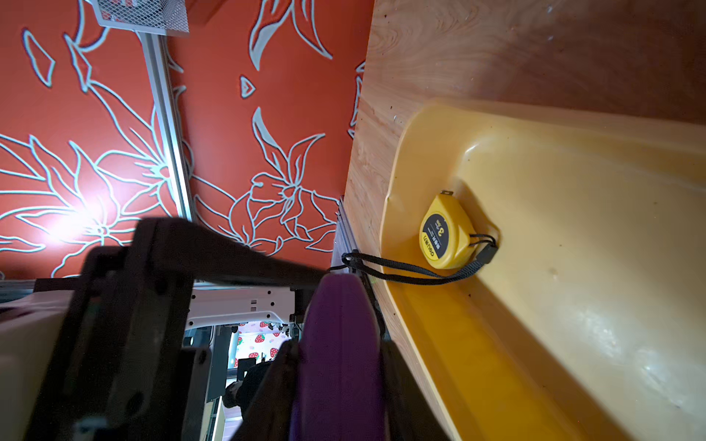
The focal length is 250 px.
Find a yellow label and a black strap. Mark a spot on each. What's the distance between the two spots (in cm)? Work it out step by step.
Yellow label: at (427, 247), depth ≈ 23.9 cm
Black strap: at (484, 256), depth ≈ 19.7 cm
Difference in the image plane ≈ 3.1 cm
Depth difference = 23.9 - 19.7 = 4.2 cm
Total distance = sqrt(difference in the image plane^2 + depth difference^2) = sqrt(3.1^2 + 4.2^2) = 5.2 cm
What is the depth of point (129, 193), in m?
0.612
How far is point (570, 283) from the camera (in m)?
0.145
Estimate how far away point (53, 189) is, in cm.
57.5
